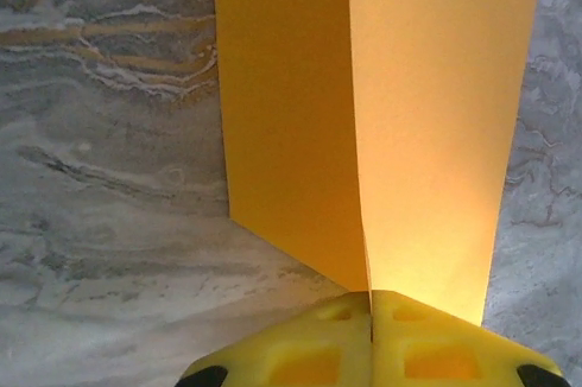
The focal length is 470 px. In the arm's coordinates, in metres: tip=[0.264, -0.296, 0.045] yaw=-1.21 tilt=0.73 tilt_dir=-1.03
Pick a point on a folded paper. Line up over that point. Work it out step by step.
Folded paper: pixel (380, 71)
Going straight down, the gripper lands at: (286, 254)
Error right in the image ≈ 0.020 m
Error up in the image ≈ 0.045 m
Image right, in the arm's axes = (cos(yaw), sin(yaw)) = (cos(-1.21), sin(-1.21)) = (0.353, -0.936)
Image up, in the arm's axes = (-sin(yaw), cos(yaw)) = (0.936, 0.353)
Move = error right × image right + error up × image up = 0.020 × (0.353, -0.936) + 0.045 × (0.936, 0.353) = (0.049, -0.003) m
Target = tip + move = (0.264, -0.296) + (0.049, -0.003) = (0.313, -0.299) m
Distance to move = √(0.049² + (-0.003)²) = 0.049 m
Lined up to begin with (within 0.02 m)? 0.049 ≥ 0.02, so no
